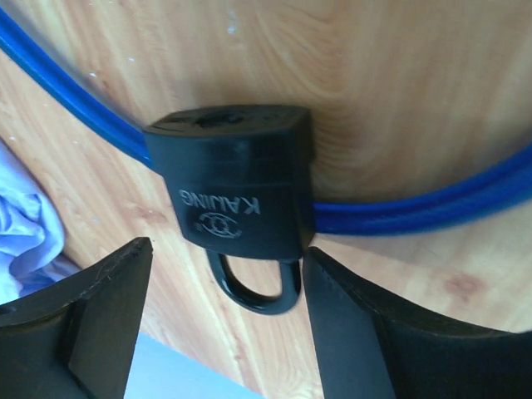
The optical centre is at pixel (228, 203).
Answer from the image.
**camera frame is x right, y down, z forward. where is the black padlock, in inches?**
(0.1, -0.6, 4.2)

